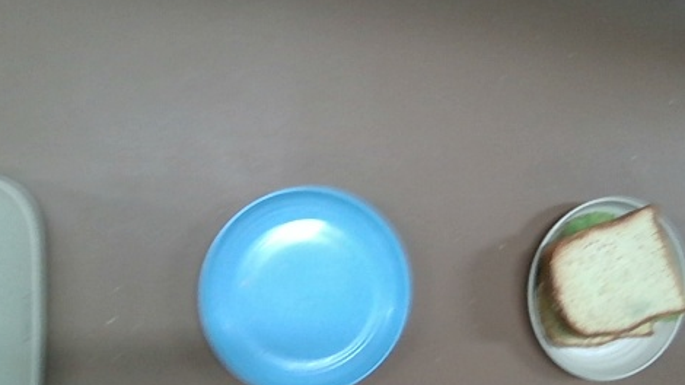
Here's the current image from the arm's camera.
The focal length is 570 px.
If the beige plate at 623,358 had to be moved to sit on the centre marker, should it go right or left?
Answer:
left
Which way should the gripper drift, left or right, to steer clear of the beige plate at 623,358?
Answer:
left
